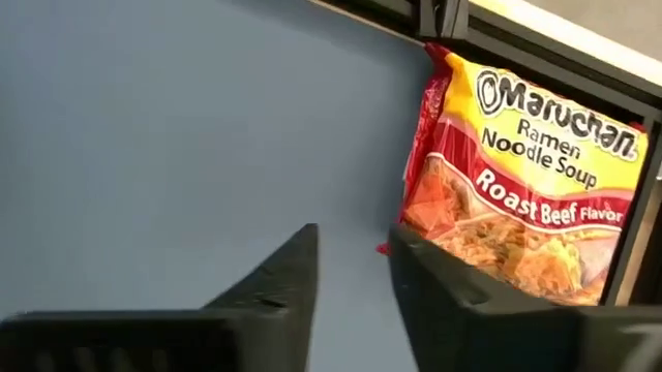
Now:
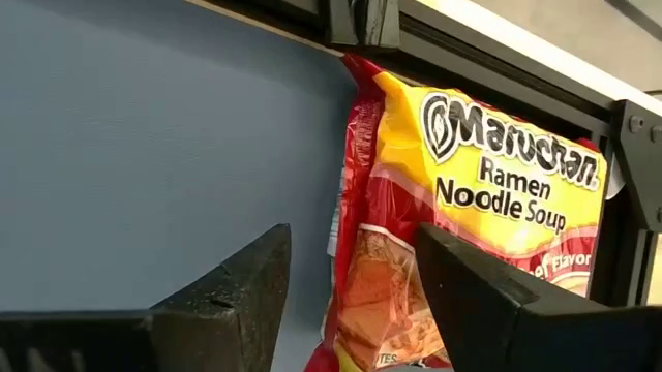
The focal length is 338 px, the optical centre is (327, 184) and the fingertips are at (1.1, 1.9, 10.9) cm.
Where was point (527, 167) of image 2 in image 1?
[560, 132]
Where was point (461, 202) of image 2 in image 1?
[501, 147]
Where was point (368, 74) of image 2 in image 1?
[441, 56]
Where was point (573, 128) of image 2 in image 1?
[624, 112]
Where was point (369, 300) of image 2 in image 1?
[426, 199]
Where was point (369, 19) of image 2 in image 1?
[445, 20]
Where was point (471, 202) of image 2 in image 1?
[508, 148]
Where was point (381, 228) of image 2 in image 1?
[441, 154]
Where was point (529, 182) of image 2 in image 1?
[560, 142]
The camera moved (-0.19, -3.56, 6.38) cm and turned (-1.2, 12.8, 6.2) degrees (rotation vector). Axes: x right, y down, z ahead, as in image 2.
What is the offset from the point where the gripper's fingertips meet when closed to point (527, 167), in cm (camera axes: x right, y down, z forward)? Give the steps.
In image 1: (560, 132)
Lens distortion: small
Without the rotation = (560, 132) rotated by (1.2, -12.8, -6.2) degrees = (457, 113)
Shift in x = 457 - 527 = -70 px
Pixels from centre = 457 - 327 = 130 px
Depth = (focal length * move right - pixels from centre * move ahead) / shift = (338 * (-0.19) - 130 * 6.38) / (-70) = (-64.22 - 829.4) / (-70) = -893.62 / (-70) = 12.8 cm
Right of the camera = (x - centre x) * depth / focal length = (527 - 327) * 12.8 / 338 = 7.6 cm
Down from the camera = (y - centre y) * depth / focal length = (167 - 184) * 12.8 / 338 = -0.6 cm
Offset = (right, down, depth) - fingertips = (7.6, -0.6, 12.8) - (1.1, 1.9, 10.9) = (6.5, -2.5, 1.9) cm
Between the fingers? no
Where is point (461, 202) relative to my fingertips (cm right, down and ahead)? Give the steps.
In image 1: (501, 147)
Lens distortion: small
Without the rotation = (501, 147) rotated by (1.2, -12.8, -6.2) degrees = (410, 130)
Shift in y = 130 - 202 = -72 px
Pixels from centre = 130 - 184 = -54 px
Depth = (focal length * move down - pixels from centre * move ahead) / shift = (338 * (-3.56) - (-54) * 6.38) / (-72) = (-1203.28 - (-344.52)) / (-72) = -858.76 / (-72) = 11.9 cm
Right of the camera = (x - centre x) * depth / focal length = (461 - 327) * 11.9 / 338 = 4.7 cm
Down from the camera = (y - centre y) * depth / focal length = (202 - 184) * 11.9 / 338 = 0.6 cm
Offset = (right, down, depth) - fingertips = (4.7, 0.6, 11.9) - (1.1, 1.9, 10.9) = (3.6, -1.3, 1.0) cm
Between the fingers? maybe
